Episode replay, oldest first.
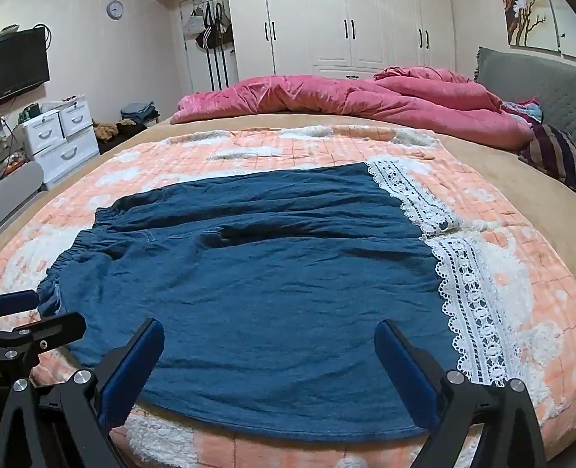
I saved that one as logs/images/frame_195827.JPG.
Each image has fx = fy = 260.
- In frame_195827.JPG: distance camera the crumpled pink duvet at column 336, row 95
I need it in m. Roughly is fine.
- 0.93 meters
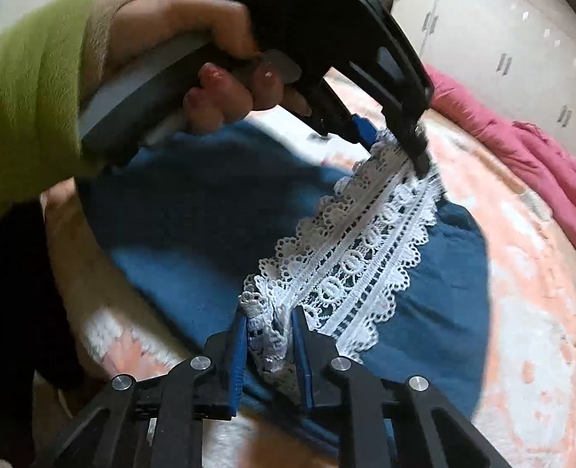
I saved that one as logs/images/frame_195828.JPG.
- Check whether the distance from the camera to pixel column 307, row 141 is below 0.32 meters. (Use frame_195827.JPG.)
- No
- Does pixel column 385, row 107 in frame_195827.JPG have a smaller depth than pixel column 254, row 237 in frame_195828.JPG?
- No
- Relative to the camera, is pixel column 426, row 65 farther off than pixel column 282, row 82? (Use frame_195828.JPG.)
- Yes
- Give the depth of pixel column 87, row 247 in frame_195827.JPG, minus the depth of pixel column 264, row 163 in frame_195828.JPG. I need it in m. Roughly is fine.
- 0.05 meters
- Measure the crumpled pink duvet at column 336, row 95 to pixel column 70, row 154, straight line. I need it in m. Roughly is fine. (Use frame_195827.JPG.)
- 1.59 meters
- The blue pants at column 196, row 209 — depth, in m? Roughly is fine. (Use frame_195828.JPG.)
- 0.18 meters
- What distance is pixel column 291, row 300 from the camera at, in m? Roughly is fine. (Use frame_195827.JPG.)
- 0.21 meters
